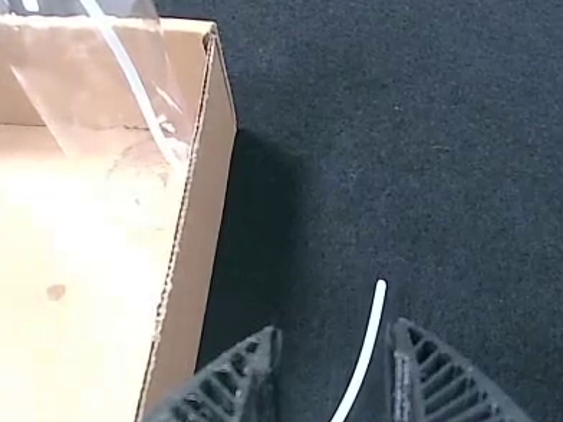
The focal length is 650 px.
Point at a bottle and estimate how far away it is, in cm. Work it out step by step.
Position in the image: (66, 6)
Opposite edges: (11, 69), (158, 20)
Apparent size = sqrt((158 - 11)^2 + (69 - 20)^2) = 155 px
Actual size ≈ 3.9 cm
Distance from the camera = focal length * actual size / apparent size = 650 * 3.9 / 155 = 16.4 cm
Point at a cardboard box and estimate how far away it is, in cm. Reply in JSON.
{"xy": [50, 315], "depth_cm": 21.9}
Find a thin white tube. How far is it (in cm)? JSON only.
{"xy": [351, 394], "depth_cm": 20.3}
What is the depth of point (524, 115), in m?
0.249
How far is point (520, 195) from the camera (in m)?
0.233
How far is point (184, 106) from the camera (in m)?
0.200
